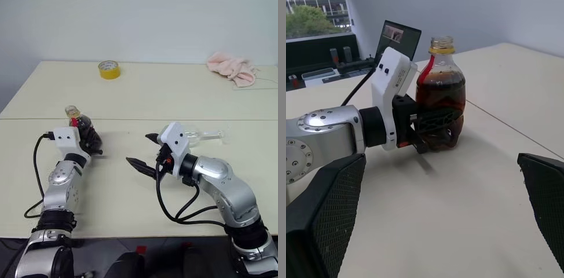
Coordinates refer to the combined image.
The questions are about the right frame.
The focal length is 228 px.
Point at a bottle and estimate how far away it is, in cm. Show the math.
Location: (440, 106)
Edges: (415, 93), (465, 93)
Apparent size = 465 - 415 = 50 px
Real size ≈ 6.9 cm
Distance from the camera = focal length * real size / apparent size = 228 * 6.9 / 50 = 31.5 cm
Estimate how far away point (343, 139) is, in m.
0.259
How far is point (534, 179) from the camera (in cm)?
9.1
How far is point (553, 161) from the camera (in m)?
0.084
